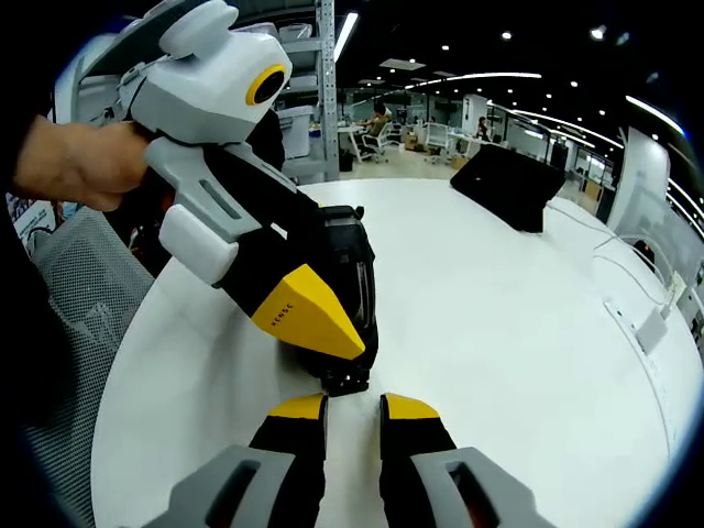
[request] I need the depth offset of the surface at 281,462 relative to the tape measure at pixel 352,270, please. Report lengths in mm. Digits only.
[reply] -66
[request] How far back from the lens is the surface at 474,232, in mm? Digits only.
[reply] 300
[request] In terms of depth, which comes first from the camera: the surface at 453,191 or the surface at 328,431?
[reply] surface at 328,431
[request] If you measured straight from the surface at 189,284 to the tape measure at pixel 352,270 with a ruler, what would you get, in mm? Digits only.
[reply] 225
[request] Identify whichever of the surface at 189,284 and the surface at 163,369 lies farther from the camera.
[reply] surface at 189,284
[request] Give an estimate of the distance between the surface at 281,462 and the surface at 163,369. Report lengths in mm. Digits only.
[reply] 171
